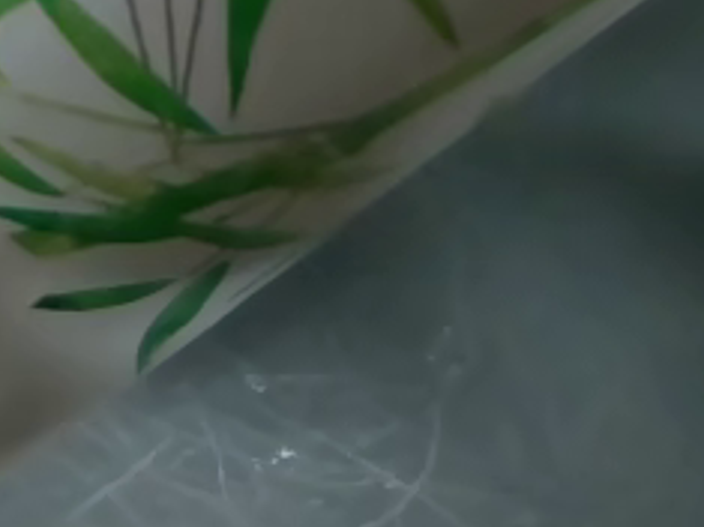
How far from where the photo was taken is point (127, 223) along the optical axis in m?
0.083

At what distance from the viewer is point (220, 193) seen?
0.269ft

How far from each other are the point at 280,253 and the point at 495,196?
0.069ft

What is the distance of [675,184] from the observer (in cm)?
8.7

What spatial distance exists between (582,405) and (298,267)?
0.103 feet

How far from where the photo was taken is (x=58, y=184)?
0.264ft

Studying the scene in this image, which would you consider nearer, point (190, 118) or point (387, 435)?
point (190, 118)

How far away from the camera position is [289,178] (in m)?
0.082

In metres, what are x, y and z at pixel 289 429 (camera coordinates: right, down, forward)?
(-0.007, 0.018, 0.107)

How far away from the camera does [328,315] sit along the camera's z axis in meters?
0.101

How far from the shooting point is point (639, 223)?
0.293 feet

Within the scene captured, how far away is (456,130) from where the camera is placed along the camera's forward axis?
3.41 inches

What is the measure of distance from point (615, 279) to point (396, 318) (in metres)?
0.022

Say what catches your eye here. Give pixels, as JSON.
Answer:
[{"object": "shampoo tube", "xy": [94, 97]}]

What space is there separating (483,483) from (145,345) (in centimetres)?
3.8

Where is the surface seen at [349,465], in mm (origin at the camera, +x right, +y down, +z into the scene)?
(0, 22, 106)
